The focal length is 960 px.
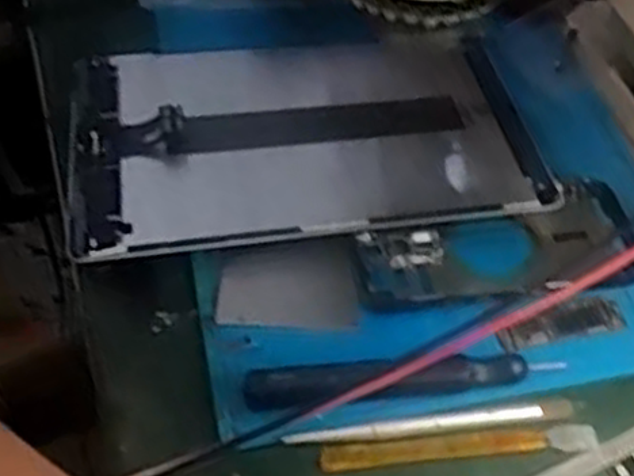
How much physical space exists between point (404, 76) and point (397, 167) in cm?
7.8

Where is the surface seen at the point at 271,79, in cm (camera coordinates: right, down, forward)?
(-2.7, -9.7, 59.5)

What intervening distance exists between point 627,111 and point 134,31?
0.290m

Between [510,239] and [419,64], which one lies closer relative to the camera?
[510,239]

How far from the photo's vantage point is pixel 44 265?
1262mm

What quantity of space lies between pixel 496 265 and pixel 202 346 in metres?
0.149

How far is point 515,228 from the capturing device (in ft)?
1.587

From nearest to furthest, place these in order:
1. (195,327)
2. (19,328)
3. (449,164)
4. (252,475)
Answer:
1. (252,475)
2. (195,327)
3. (449,164)
4. (19,328)

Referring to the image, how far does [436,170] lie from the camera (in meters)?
0.534

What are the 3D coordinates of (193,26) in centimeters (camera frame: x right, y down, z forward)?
(-7.3, -12.6, 58.6)

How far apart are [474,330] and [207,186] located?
0.663 ft

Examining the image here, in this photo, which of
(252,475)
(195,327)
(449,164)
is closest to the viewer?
(252,475)

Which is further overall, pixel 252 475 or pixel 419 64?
pixel 419 64

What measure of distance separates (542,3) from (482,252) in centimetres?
20.0

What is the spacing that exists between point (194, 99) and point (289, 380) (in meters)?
0.234

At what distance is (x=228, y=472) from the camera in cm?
40.6

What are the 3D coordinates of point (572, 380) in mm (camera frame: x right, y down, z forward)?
(117, 65, 432)

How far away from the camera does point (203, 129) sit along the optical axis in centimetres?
52.8

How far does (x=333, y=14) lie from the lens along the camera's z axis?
0.588m

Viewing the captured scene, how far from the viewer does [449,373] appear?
0.422 meters

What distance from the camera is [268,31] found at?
591 millimetres

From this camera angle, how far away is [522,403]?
1.386ft

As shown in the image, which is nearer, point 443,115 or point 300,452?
point 300,452
